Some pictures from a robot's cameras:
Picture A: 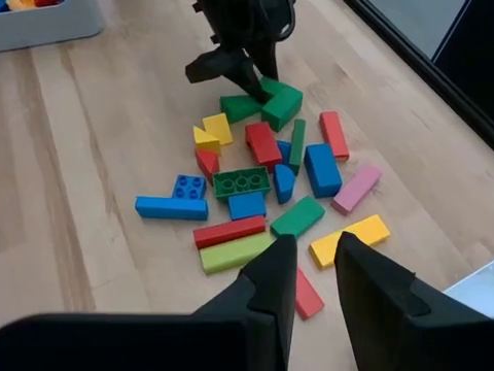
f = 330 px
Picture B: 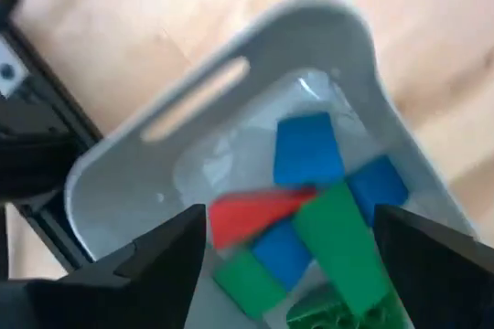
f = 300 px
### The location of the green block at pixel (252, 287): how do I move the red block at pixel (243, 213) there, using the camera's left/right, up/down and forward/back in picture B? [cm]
Right by 0.5 centimetres, down by 4.6 centimetres, forward by 0.7 centimetres

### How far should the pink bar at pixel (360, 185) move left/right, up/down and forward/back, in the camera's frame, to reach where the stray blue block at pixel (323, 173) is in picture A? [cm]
Left by 4.7 centimetres, up by 1.3 centimetres, back by 1.4 centimetres

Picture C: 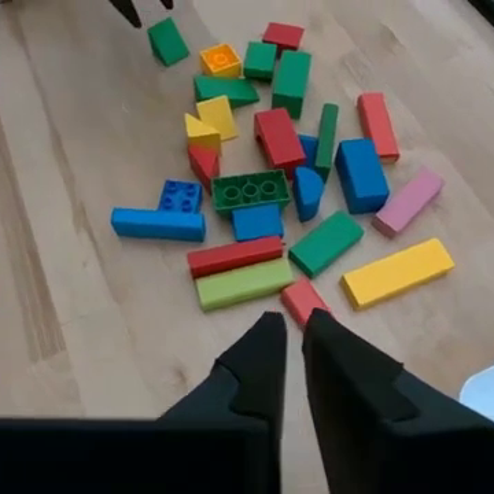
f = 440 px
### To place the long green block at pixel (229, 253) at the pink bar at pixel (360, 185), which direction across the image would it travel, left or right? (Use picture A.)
Right

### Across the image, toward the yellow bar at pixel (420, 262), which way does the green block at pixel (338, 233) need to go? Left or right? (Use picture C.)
Right

